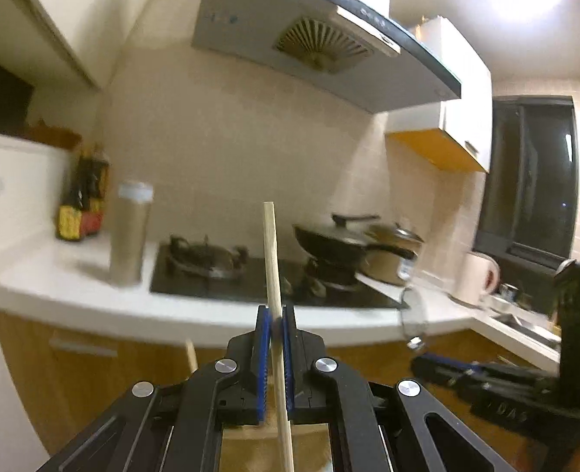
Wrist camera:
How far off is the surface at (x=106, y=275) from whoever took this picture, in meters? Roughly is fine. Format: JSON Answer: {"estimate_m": 0.45}
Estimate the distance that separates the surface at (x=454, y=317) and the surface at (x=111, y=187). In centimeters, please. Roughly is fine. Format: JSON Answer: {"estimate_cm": 132}
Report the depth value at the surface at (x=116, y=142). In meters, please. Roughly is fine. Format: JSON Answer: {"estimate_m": 0.76}
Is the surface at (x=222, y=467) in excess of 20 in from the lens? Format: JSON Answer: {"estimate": false}
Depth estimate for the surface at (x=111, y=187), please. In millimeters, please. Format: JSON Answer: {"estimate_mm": 786}
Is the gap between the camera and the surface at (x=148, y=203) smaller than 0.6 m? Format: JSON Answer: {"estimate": true}
